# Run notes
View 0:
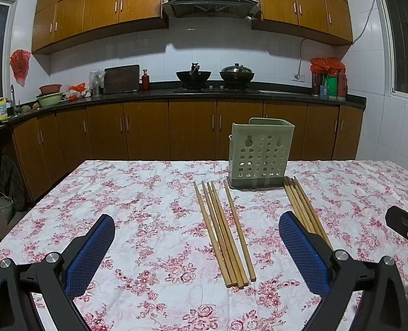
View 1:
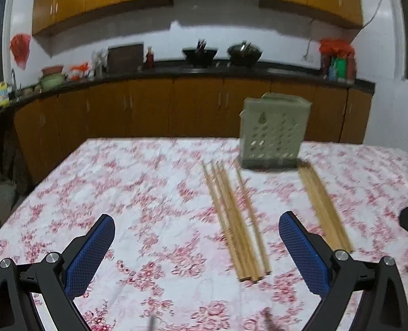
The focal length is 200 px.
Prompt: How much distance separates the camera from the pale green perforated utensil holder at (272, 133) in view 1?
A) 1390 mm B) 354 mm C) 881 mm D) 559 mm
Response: B) 354 mm

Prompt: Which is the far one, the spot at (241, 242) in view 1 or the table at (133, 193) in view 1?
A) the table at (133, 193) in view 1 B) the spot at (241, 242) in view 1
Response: A) the table at (133, 193) in view 1

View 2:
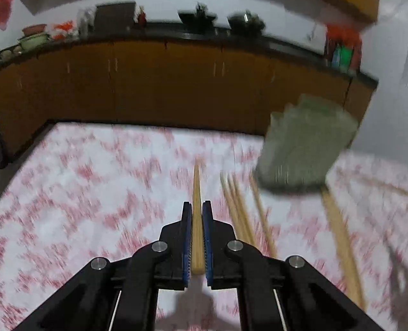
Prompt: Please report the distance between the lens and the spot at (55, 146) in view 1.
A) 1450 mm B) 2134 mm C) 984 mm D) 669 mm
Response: A) 1450 mm

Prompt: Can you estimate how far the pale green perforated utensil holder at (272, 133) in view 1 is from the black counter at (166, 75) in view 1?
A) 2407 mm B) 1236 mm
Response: B) 1236 mm

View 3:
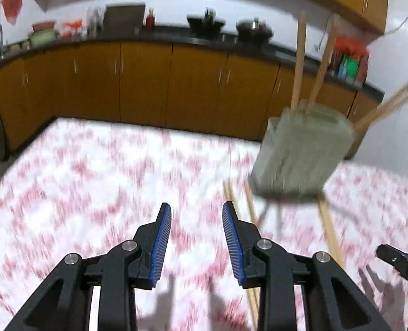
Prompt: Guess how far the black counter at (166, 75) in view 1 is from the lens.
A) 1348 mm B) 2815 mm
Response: A) 1348 mm

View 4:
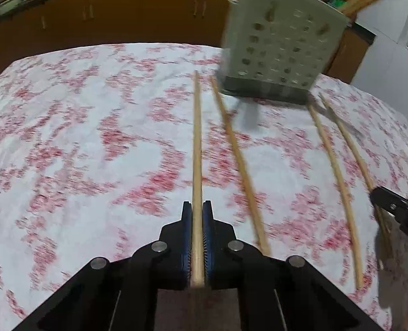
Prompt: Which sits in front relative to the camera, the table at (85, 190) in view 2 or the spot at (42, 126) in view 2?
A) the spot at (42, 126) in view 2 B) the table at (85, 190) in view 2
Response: B) the table at (85, 190) in view 2

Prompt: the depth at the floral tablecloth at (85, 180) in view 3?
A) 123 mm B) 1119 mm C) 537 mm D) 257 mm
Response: D) 257 mm

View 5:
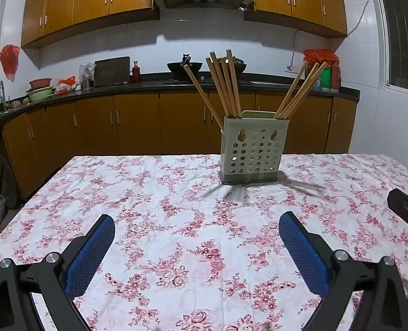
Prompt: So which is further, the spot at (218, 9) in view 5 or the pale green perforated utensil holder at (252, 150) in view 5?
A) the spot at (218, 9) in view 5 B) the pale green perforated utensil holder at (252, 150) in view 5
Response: A) the spot at (218, 9) in view 5

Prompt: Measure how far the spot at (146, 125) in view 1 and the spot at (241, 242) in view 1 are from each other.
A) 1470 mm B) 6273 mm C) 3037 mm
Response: A) 1470 mm

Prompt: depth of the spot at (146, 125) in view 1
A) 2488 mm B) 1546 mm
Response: B) 1546 mm

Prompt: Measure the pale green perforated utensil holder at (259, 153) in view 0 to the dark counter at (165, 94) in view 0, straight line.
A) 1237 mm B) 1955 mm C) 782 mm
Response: A) 1237 mm

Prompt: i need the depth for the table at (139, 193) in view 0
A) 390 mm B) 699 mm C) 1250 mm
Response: A) 390 mm

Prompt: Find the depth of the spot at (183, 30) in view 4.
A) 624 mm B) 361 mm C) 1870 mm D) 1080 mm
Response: D) 1080 mm

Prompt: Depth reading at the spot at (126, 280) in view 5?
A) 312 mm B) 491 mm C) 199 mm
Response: C) 199 mm

